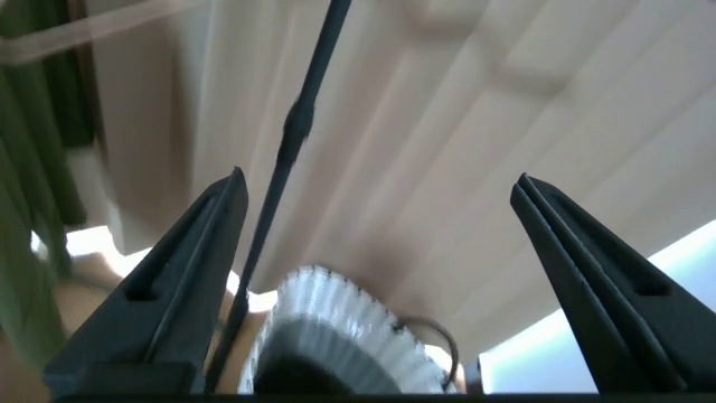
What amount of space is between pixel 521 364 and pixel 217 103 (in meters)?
0.985

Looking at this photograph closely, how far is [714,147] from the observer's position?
1.788ft

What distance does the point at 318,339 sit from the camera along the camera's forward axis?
32.55 inches

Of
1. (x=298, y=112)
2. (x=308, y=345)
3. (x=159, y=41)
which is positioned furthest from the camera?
(x=308, y=345)

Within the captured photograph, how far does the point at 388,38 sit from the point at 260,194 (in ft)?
1.477

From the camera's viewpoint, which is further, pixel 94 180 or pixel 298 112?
pixel 94 180

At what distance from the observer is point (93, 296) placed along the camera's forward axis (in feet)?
2.902

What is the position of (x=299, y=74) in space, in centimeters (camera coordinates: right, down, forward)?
(-9.9, -22.1, 62.3)

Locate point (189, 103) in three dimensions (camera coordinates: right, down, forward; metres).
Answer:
(-0.315, -0.187, 0.679)

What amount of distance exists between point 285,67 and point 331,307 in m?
0.495

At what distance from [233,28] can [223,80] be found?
0.099 metres

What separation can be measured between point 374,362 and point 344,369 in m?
0.102

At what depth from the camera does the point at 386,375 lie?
74.7cm

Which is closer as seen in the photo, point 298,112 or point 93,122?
point 298,112

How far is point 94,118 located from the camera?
0.717 metres

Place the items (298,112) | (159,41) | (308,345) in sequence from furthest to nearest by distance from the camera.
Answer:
(308,345)
(159,41)
(298,112)

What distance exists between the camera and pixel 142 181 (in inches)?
32.97

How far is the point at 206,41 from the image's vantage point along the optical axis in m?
0.590

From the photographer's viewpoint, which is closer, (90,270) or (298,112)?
(298,112)

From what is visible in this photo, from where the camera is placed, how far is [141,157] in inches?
30.64

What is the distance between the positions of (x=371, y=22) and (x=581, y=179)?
18.00 inches

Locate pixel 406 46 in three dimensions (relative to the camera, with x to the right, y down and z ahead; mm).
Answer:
(80, -247, 570)

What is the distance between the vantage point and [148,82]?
25.62 inches
